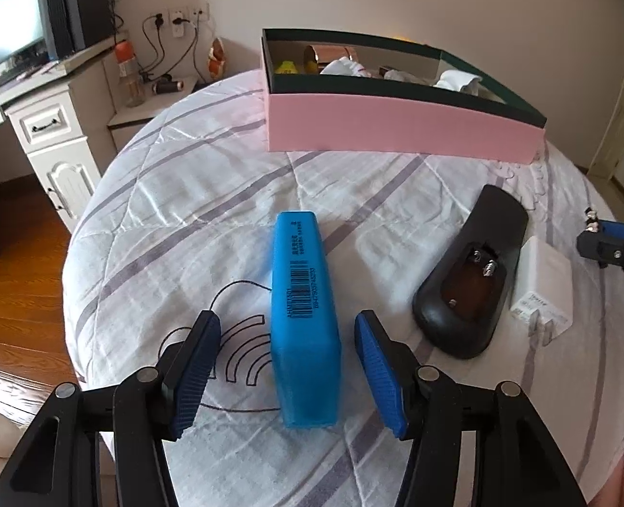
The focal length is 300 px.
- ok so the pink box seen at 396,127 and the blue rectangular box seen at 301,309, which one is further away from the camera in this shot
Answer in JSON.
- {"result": "pink box"}
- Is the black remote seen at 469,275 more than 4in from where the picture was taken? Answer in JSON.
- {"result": true}
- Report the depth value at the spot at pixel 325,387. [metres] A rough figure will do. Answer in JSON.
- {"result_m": 0.09}
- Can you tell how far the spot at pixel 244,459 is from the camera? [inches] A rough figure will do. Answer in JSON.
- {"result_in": 3}
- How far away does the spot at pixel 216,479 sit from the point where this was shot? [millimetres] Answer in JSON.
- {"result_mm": 78}
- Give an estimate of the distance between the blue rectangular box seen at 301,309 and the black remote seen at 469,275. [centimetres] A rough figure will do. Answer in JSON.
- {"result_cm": 9}
